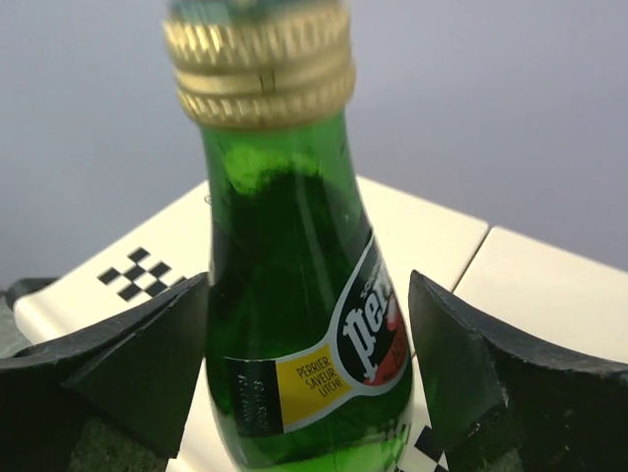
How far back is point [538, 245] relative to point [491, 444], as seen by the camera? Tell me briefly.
Along the optical axis, point [538, 245] is offset behind point [491, 444] by 19.6 centimeters.
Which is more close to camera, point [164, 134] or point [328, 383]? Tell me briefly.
For point [164, 134] versus point [328, 383], closer to the camera is point [328, 383].
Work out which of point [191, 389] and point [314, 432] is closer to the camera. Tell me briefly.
Between point [314, 432] and point [191, 389], the nearer to the camera turns out to be point [314, 432].
